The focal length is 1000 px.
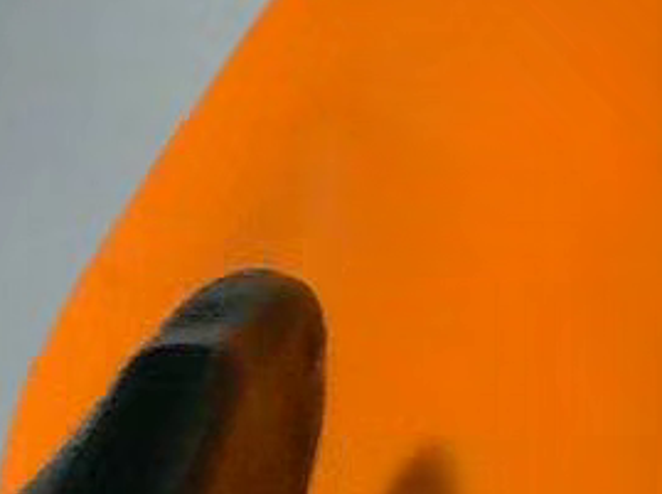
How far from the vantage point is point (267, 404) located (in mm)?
84

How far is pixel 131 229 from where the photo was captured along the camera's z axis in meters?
0.255

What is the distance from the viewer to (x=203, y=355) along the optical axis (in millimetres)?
81

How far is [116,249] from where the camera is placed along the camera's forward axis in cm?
25.8

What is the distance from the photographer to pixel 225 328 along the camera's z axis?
8.6 centimetres

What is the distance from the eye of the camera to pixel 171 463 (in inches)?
2.76

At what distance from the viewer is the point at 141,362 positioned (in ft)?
0.267
